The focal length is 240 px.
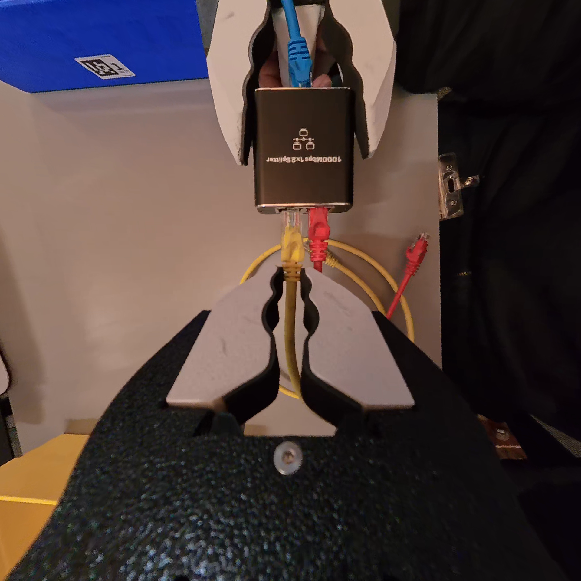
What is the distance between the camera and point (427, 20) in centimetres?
17.5

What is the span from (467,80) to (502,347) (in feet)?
0.844

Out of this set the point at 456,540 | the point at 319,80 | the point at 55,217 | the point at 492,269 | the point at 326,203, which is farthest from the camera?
the point at 55,217

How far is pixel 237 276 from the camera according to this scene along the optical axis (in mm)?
280

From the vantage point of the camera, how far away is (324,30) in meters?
0.133

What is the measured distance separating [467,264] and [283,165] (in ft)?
0.860

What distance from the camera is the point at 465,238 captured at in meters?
0.282

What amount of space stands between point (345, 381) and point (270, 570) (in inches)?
1.58

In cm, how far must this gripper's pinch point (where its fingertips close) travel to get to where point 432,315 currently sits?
19.0

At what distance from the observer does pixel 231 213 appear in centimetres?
27.2

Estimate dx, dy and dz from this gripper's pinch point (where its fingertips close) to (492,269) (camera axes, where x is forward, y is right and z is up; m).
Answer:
(0.107, 0.207, 0.011)

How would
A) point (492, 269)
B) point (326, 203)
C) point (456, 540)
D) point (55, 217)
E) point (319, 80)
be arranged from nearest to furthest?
point (456, 540) → point (326, 203) → point (319, 80) → point (492, 269) → point (55, 217)

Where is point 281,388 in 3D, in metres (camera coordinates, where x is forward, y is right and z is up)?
(0.279, -0.010, -0.113)

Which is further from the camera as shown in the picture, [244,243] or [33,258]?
[33,258]

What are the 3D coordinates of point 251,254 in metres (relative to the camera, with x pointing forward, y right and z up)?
(0.275, -0.045, 0.040)

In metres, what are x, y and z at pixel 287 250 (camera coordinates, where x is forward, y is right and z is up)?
(0.134, -0.002, 0.022)

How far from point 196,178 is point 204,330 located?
0.245 m

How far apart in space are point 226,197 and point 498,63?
263mm

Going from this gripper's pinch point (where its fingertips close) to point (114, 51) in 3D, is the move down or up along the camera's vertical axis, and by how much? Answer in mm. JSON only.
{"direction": "up", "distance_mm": 202}

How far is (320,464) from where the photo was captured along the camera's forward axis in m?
0.048

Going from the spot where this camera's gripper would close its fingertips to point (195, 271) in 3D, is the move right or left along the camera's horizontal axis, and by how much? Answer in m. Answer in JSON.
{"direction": "left", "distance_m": 0.112}

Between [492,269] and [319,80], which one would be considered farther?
[492,269]

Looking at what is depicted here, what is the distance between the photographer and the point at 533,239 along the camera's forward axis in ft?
0.703

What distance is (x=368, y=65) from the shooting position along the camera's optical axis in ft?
0.394

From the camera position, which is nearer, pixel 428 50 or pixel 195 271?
pixel 428 50

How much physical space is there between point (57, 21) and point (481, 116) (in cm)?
40.9

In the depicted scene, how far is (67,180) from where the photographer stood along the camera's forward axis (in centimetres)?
29.4
